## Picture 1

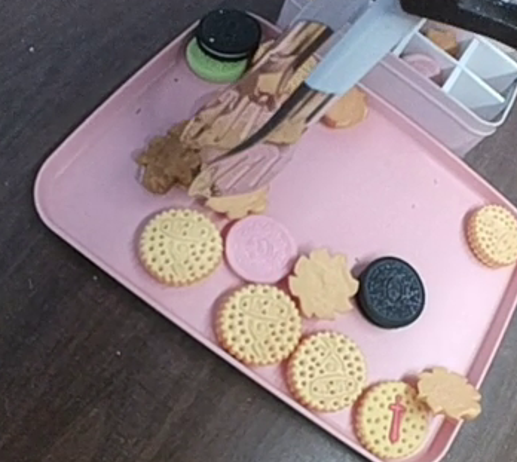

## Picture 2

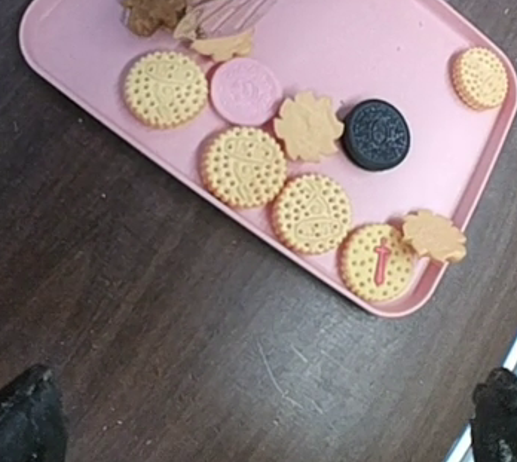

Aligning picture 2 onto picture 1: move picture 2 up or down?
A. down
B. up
A. down
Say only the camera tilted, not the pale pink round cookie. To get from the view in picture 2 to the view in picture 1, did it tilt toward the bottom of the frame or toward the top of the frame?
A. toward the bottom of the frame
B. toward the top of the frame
B. toward the top of the frame
